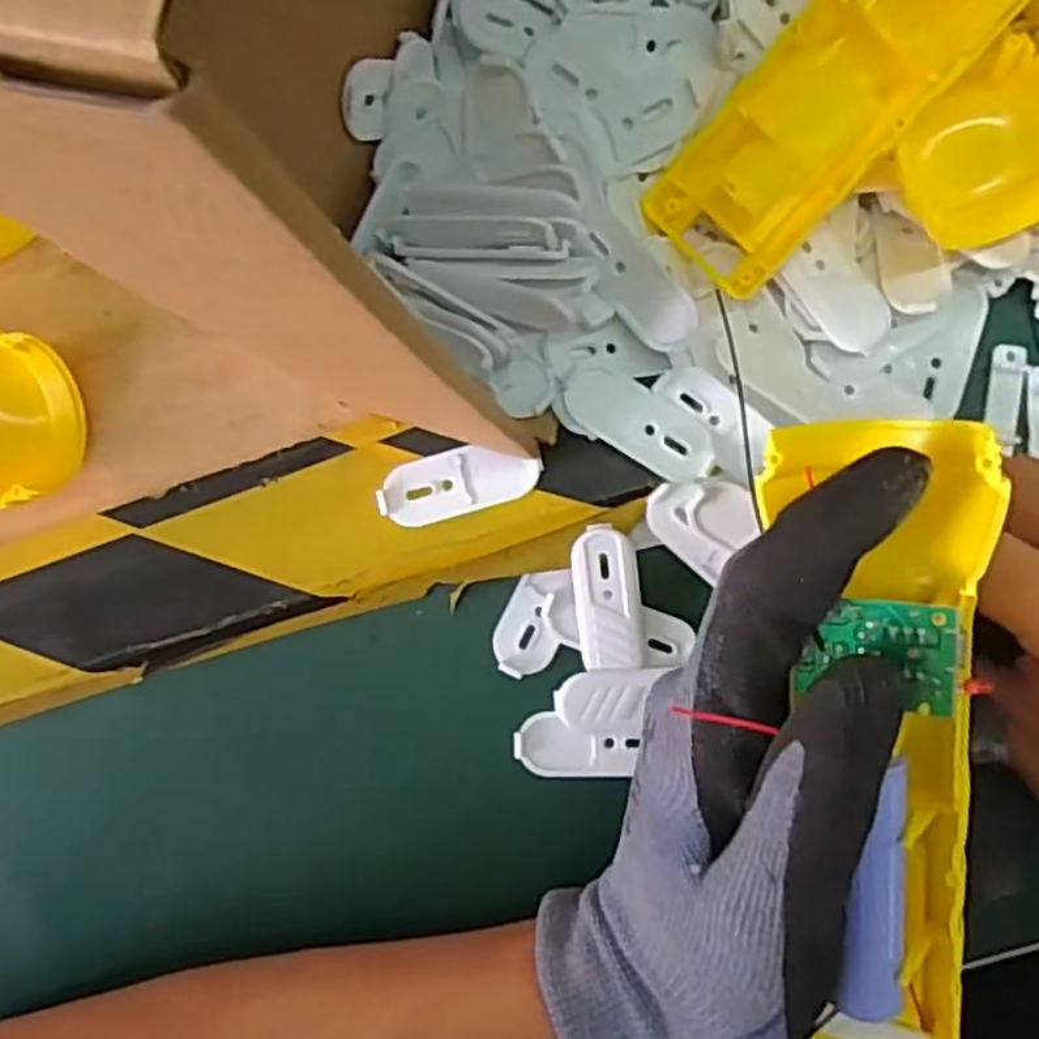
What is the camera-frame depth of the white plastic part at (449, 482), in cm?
26.7
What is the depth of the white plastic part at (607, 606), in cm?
27.0
